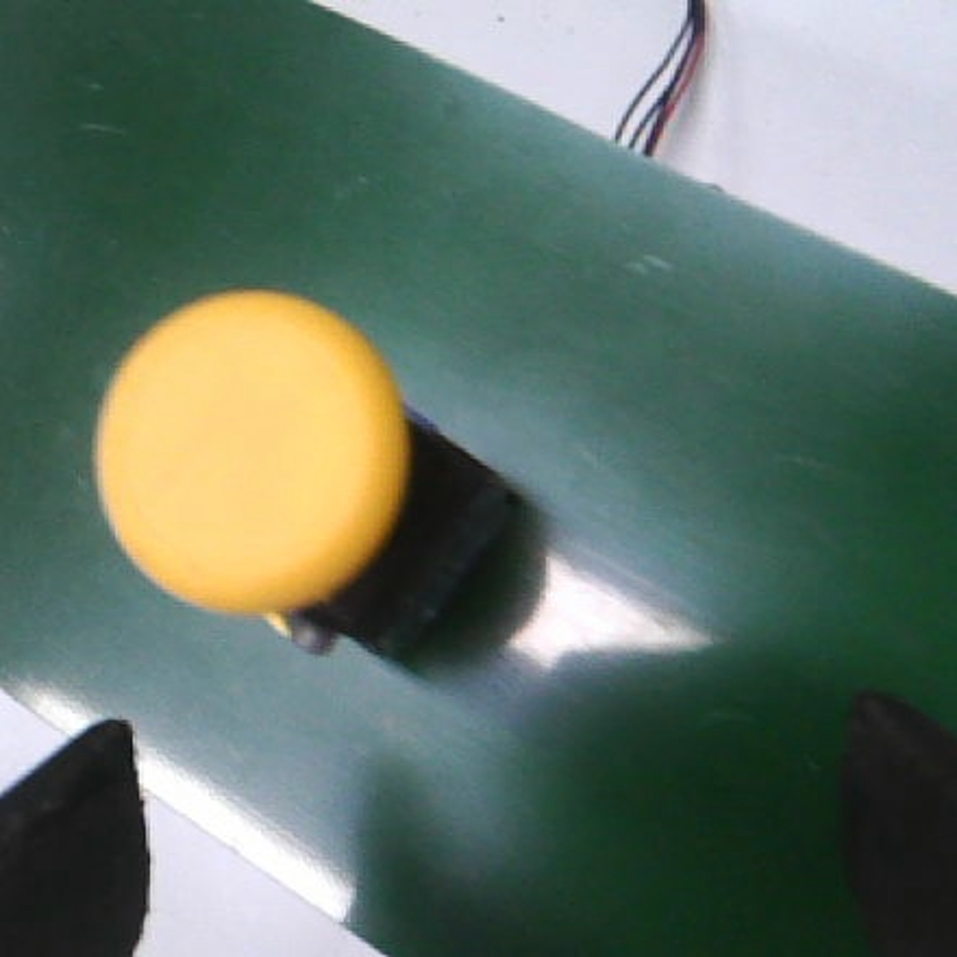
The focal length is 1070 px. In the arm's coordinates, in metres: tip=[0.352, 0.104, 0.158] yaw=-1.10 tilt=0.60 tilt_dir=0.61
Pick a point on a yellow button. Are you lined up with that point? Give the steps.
Yellow button: at (253, 436)
Where the gripper would land if lowered vertically: (545, 777)
Gap right in the image ≈ -0.029 m
Gap up in the image ≈ 0.040 m
Image right, in the arm's axes = (cos(yaw), sin(yaw)) = (cos(-1.10), sin(-1.10)) = (0.454, -0.891)
Image up, in the arm's axes = (-sin(yaw), cos(yaw)) = (0.891, 0.454)
Move = gap right * image right + gap up * image up = -0.029 * (0.454, -0.891) + 0.040 * (0.891, 0.454) = (0.022, 0.044) m
Goal = tip + move = (0.352, 0.104) + (0.022, 0.044) = (0.374, 0.148) m
Distance to move = sqrt(0.022^2 + 0.044^2) = 0.049 m
Lined up (within 0.02 m)? 0.049 >= 0.02, so no
